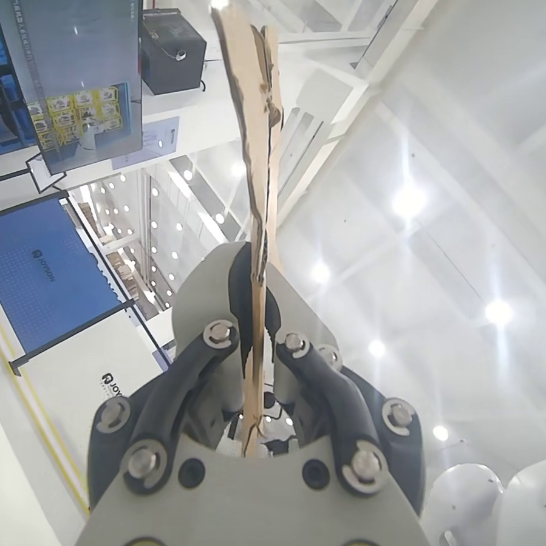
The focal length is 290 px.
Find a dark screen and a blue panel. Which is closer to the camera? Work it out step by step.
Dark screen: pixel (69, 64), depth ≈ 169.7 cm
Blue panel: pixel (43, 272), depth ≈ 281.4 cm
Compare the depths: 169.7 < 281.4
Answer: dark screen
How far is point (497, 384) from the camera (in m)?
3.803
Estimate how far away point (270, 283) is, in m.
0.113
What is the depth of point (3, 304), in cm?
261.3
